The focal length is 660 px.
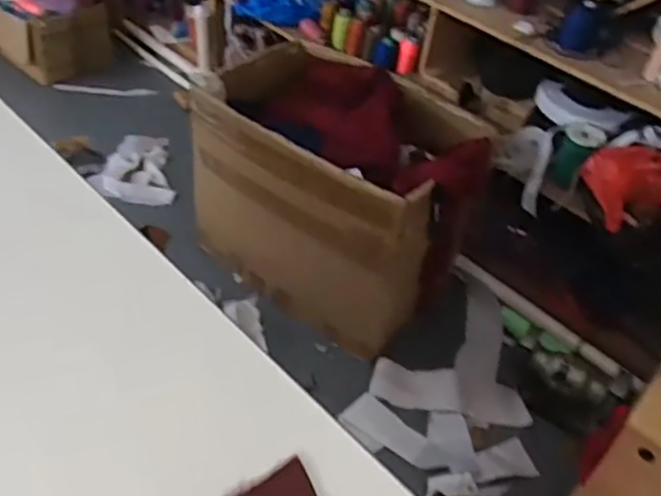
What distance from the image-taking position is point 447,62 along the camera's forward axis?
1.612 meters

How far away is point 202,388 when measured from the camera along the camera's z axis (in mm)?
557

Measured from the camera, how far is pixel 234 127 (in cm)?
146.5

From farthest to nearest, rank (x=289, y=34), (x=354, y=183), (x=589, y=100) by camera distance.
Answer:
(x=289, y=34) > (x=589, y=100) > (x=354, y=183)

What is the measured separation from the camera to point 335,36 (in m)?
1.925

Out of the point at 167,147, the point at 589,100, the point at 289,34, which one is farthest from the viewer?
the point at 167,147

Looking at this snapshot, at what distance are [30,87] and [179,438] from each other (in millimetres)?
2199

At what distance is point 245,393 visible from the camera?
55.0 cm

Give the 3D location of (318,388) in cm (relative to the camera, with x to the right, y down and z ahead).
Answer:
(-3.0, 34.0, 159.2)

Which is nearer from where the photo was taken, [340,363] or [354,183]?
[354,183]

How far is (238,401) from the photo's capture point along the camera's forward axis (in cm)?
54.5

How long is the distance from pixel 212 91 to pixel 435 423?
3.071 feet

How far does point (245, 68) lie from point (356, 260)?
658 millimetres

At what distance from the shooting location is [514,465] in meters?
1.524

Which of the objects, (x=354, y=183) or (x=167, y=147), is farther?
(x=167, y=147)

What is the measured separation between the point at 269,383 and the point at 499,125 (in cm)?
126.1

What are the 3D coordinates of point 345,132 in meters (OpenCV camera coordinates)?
(0.035, -0.276, 1.567)

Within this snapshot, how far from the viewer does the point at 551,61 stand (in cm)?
142.9

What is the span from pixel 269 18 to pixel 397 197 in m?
0.937

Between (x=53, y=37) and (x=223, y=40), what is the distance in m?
0.598

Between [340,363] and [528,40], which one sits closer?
[528,40]

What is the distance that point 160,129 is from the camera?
230.2 centimetres

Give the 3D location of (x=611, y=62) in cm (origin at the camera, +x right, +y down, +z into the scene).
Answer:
(59.7, -39.5, 140.2)
